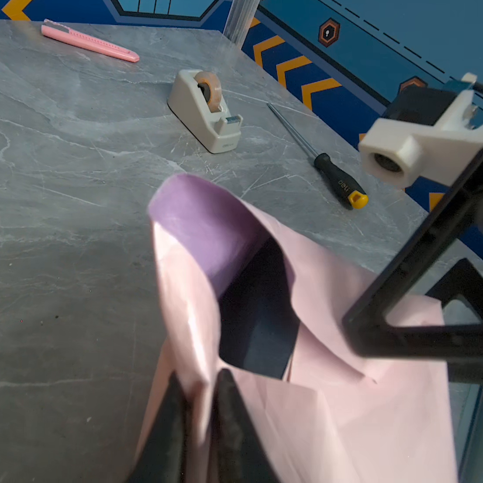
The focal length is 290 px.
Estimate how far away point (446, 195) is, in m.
0.11
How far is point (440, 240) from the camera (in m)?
0.10
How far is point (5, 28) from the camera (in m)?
0.42
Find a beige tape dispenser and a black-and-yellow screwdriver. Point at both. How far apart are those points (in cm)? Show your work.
Beige tape dispenser: at (196, 100), depth: about 39.2 cm
Black-and-yellow screwdriver: at (350, 193), depth: about 41.7 cm
Difference in the image plane: about 24.6 cm
Depth difference = 41.7 - 39.2 = 2.5 cm
Straight-line distance = sqrt(difference in the image plane^2 + depth difference^2) = sqrt(24.6^2 + 2.5^2) = 24.7 cm
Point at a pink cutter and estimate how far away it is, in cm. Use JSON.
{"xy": [56, 31], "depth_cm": 43.5}
